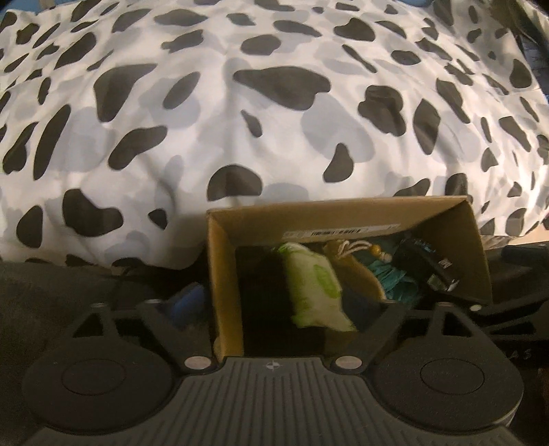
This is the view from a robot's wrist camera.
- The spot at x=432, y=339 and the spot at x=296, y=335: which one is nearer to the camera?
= spot at x=432, y=339
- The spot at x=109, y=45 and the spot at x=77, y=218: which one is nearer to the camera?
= spot at x=77, y=218
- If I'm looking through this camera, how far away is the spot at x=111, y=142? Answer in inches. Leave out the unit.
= 8.0
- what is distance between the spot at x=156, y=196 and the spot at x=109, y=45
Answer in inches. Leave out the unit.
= 10.9
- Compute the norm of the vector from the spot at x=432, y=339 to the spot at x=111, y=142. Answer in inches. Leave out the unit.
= 10.9
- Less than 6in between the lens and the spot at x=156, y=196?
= No.
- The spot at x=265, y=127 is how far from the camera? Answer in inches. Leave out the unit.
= 8.8
